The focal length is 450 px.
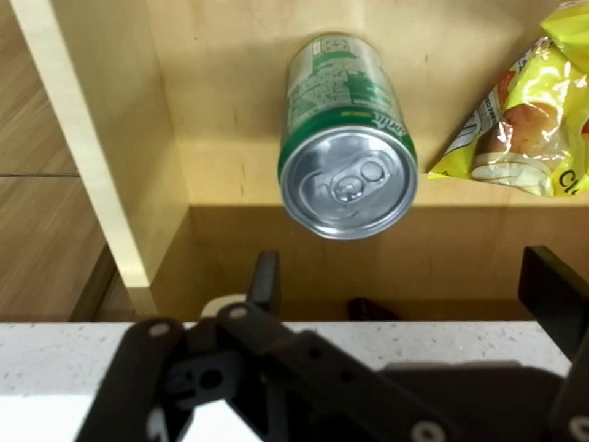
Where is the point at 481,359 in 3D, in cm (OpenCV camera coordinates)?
(8.1, 6.0, 19.2)

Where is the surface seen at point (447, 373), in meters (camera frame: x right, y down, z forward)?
(0.033, 0.033, 0.095)

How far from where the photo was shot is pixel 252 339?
0.105m

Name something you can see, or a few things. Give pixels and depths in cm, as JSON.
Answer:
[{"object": "green Sprite can", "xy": [350, 159], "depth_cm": 16.8}]

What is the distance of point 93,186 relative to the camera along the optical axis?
0.702 feet

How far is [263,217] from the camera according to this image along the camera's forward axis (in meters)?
0.315

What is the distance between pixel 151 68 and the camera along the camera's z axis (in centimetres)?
24.3

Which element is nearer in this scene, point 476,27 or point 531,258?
point 531,258

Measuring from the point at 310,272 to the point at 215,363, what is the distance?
0.236m

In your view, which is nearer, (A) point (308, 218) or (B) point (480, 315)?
(A) point (308, 218)

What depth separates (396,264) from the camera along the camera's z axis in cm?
34.2

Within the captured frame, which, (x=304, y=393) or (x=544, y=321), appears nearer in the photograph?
(x=304, y=393)

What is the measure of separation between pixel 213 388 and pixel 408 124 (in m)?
0.196

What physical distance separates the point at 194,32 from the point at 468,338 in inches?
8.04

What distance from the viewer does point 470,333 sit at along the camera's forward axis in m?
0.203

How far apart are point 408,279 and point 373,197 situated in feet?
0.631

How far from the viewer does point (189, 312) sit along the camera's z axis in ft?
1.020

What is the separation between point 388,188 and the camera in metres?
0.174
